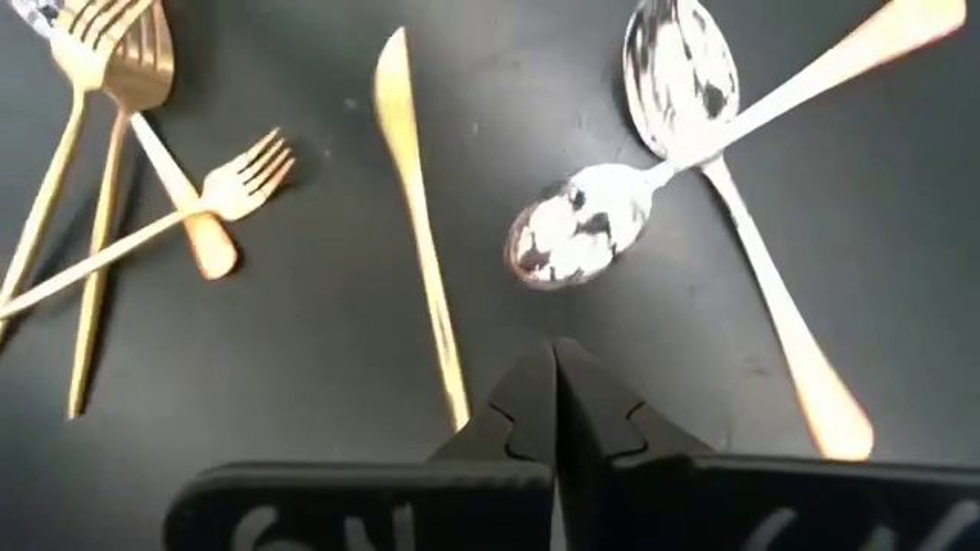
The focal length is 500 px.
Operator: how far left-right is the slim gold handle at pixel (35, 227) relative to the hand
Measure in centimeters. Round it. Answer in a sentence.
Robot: Taken left-right from the claw, the slim gold handle at pixel (35, 227) is located 24 cm to the left.
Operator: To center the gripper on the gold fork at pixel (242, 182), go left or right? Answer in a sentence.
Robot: The side of the gripper that the gold fork at pixel (242, 182) is on is the left.
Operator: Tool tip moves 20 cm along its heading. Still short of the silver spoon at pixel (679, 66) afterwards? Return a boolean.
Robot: false
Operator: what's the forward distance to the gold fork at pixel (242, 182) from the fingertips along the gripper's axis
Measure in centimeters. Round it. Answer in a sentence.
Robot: The gripper's remaining advance to be level with the gold fork at pixel (242, 182) is 13 cm.
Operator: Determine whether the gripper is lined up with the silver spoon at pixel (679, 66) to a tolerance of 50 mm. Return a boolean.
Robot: false
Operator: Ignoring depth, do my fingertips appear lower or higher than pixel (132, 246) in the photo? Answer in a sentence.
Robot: The fingertips are lower in the photo.
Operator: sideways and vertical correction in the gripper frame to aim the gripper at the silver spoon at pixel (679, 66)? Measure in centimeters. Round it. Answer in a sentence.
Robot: Aligning the claw with the silver spoon at pixel (679, 66) in the gripper's own frame takes 6 cm to the right and 6 cm up.
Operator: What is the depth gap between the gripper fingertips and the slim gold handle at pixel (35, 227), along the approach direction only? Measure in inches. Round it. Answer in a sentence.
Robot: For the fingertips to be even with the slim gold handle at pixel (35, 227), the arm must advance 5 in.
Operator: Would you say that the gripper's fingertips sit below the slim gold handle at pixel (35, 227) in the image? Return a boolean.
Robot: True.
